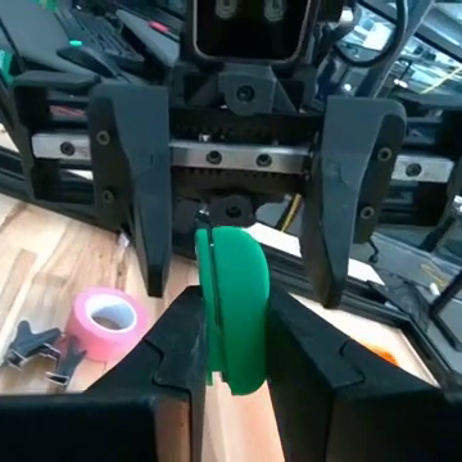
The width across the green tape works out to 0.6 inches.
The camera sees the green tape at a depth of 3.6 inches.
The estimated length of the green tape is 1.5 inches.
